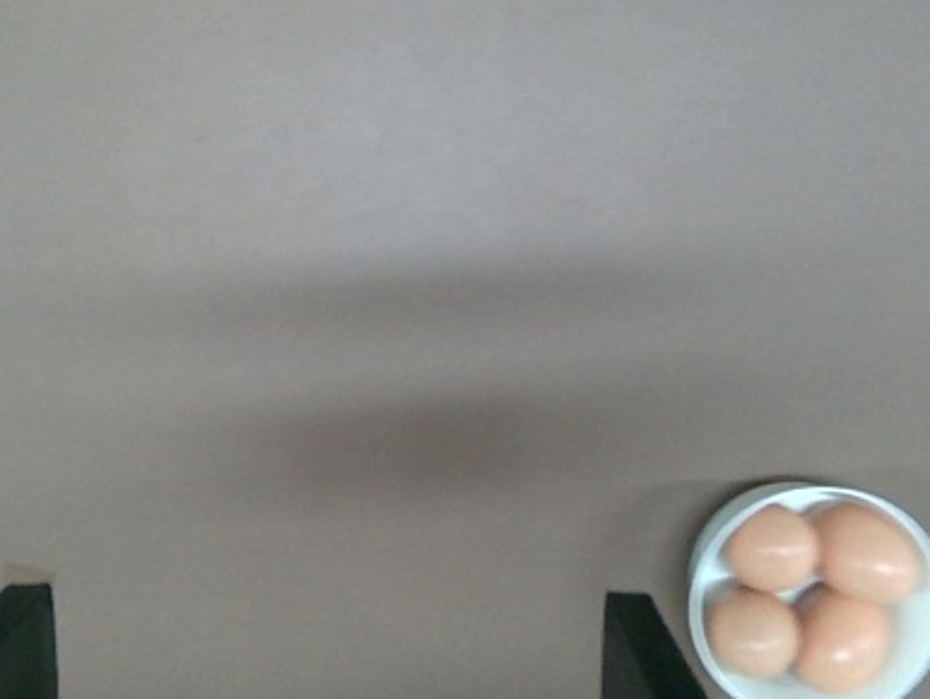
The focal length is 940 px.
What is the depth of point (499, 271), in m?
0.483
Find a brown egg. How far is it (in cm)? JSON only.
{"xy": [870, 562], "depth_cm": 43.9}
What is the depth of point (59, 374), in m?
0.497
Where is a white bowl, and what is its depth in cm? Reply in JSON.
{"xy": [926, 611], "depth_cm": 45.0}
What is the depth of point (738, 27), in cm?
46.9
